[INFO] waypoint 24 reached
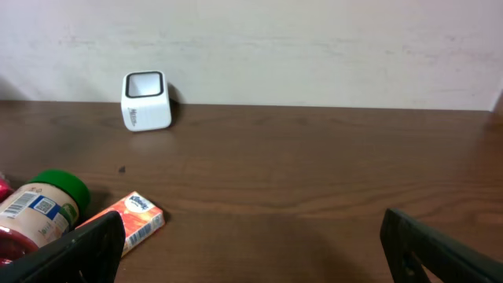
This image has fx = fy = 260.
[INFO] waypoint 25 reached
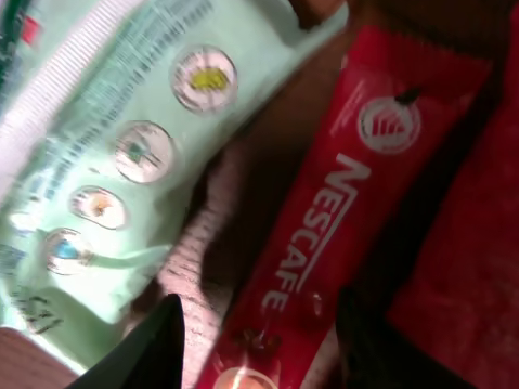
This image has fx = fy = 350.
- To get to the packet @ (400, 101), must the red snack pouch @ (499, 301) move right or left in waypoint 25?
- Left.
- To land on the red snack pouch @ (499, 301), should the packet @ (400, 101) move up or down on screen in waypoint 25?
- Down.
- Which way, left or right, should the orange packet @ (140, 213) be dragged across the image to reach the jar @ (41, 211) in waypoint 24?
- Left.
